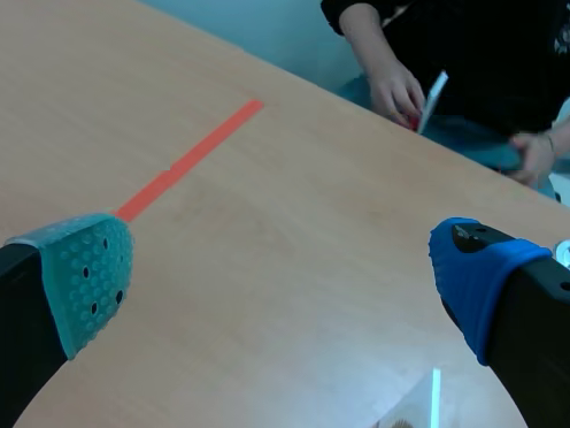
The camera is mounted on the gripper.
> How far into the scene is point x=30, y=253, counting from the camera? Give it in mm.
94mm
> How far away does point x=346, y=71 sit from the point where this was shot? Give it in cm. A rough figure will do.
116cm
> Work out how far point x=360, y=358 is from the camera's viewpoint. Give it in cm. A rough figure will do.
41cm
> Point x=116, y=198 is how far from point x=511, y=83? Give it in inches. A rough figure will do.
28in
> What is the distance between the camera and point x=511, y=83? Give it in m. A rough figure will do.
0.80m
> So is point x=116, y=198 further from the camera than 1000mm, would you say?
No
